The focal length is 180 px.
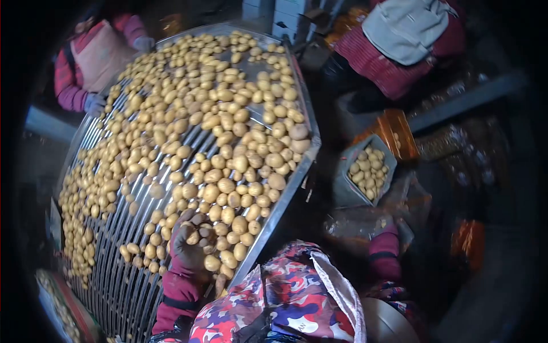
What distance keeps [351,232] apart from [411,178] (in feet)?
1.498

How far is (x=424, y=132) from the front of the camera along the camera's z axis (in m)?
1.278

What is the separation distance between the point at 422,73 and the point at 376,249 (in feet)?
2.852

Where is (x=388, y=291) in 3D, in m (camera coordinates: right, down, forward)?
(0.184, 0.178, 0.236)

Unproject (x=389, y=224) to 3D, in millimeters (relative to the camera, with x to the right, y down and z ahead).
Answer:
(386, 124, 563)

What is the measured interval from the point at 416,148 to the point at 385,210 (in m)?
0.419

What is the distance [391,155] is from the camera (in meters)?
0.714

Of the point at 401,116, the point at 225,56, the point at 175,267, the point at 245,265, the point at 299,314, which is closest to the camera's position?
the point at 299,314

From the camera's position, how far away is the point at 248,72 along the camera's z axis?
21.82 inches

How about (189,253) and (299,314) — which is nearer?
(299,314)

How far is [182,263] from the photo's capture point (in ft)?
1.088

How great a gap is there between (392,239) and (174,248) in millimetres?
608

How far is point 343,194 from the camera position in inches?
31.55

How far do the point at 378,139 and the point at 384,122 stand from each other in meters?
0.167

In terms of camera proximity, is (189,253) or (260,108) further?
(260,108)

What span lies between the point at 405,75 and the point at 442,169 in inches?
45.31

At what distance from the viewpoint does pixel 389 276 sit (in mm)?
345

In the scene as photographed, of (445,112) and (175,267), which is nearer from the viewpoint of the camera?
(175,267)

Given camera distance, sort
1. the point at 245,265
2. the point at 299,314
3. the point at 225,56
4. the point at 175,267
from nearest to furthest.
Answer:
1. the point at 299,314
2. the point at 175,267
3. the point at 245,265
4. the point at 225,56

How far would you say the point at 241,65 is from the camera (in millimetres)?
542

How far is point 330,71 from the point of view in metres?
0.902

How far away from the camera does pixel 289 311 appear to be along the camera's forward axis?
159 millimetres

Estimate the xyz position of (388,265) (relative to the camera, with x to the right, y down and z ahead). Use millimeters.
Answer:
(254, 183, 352)
